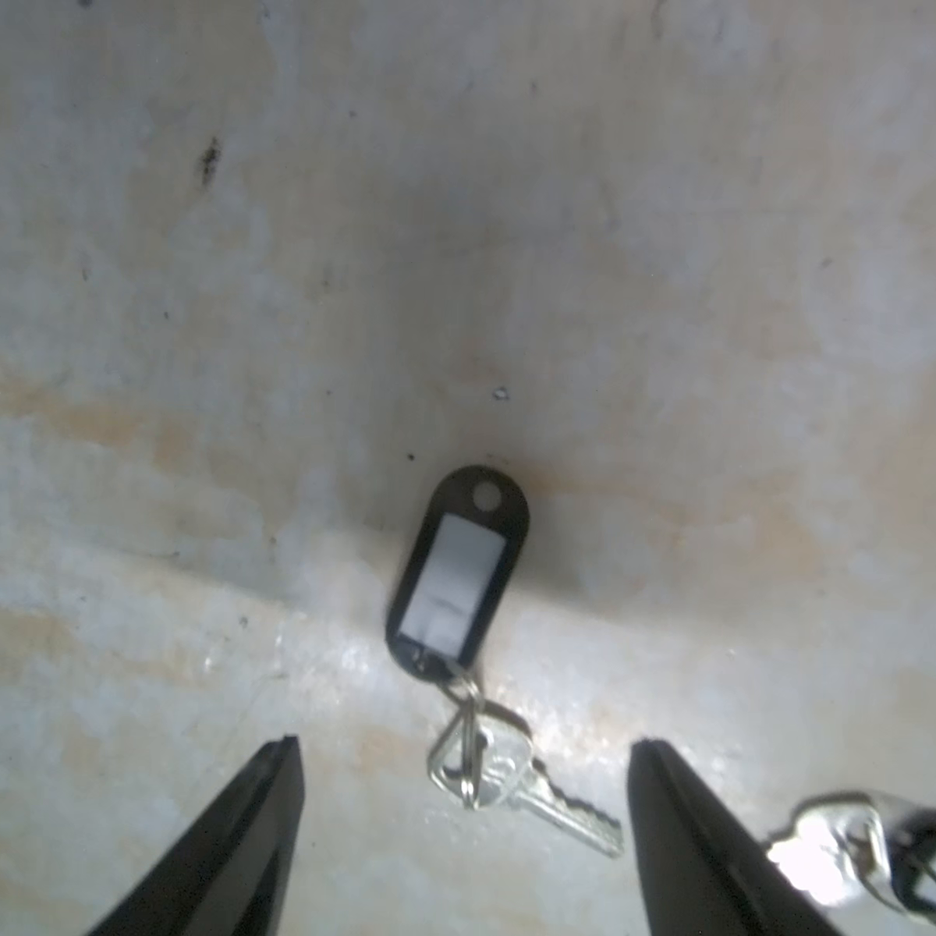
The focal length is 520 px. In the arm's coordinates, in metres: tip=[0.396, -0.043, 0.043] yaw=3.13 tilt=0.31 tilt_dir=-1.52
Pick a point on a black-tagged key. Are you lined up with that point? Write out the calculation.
Black-tagged key: pixel (458, 566)
Spot straight below the gripper: (484, 677)
Offset right in the image ≈ -0.006 m
Offset up in the image ≈ 0.026 m
Image right, in the arm's axes = (cos(yaw), sin(yaw)) = (cos(3.13), sin(3.13)) = (-1.000, 0.012)
Image up, in the arm's axes = (-sin(yaw), cos(yaw)) = (-0.012, -1.000)
Move = offset right × image right + offset up × image up = -0.006 × (-1.000, 0.012) + 0.026 × (-0.012, -1.000) = (0.006, -0.026) m
Target = tip + move = (0.396, -0.043) + (0.006, -0.026) = (0.402, -0.069) m
Distance to move = √(0.006² + (-0.026)²) = 0.027 m
Lined up (within 0.02 m)? 0.027 ≥ 0.02, so no
